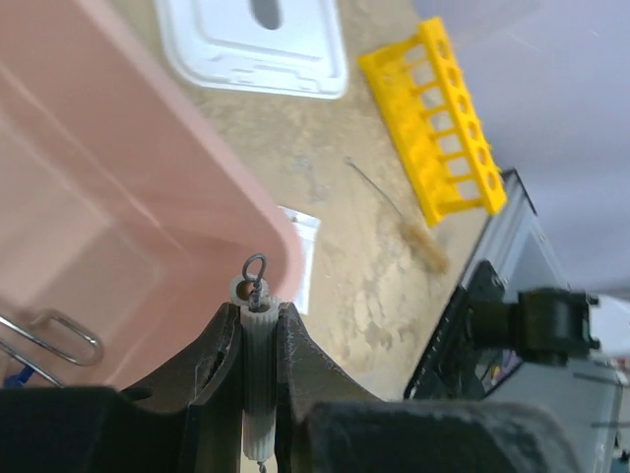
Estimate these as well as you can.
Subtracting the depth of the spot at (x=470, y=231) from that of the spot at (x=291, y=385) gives -567 mm.
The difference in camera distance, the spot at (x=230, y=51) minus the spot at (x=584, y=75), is -209 mm.
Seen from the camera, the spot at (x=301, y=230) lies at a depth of 420 mm.
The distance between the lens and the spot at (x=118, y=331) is 293 mm.
